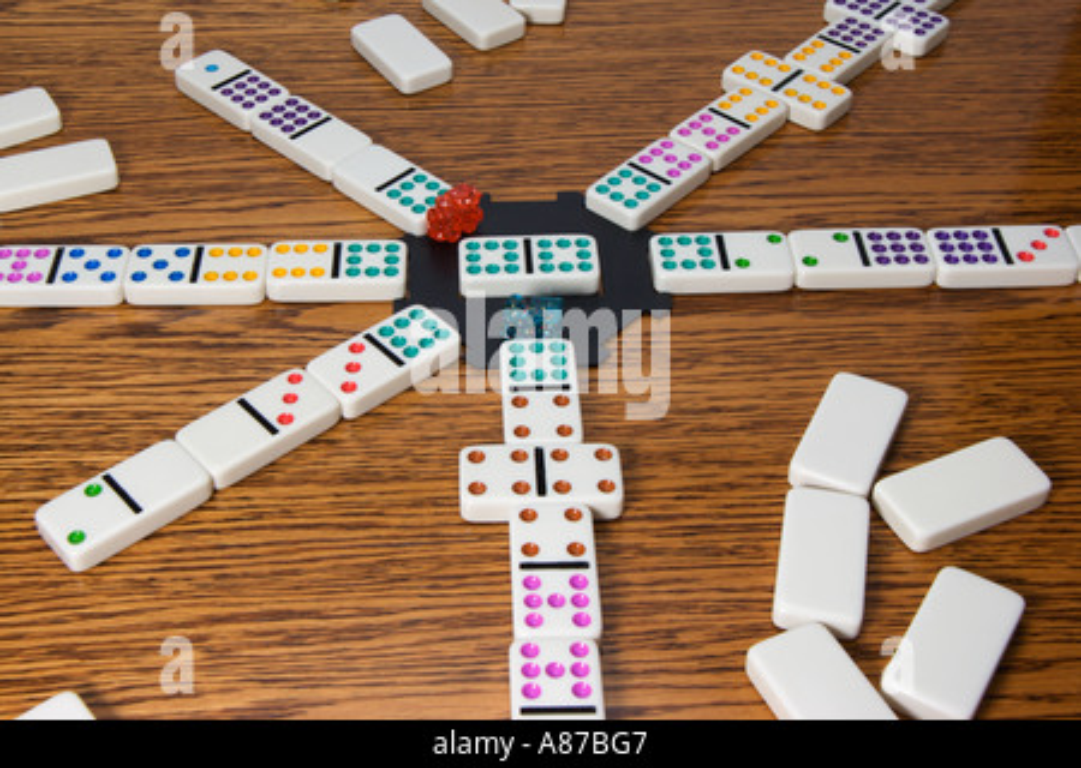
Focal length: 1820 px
Across, is the white domino tile @ column 959, row 493 bigger than 1.3 centimetres? -> Yes.
Need to know how long the white domino tile @ column 959, row 493 is before moving on. A rough figure will do. Spell it out. -> Five centimetres.
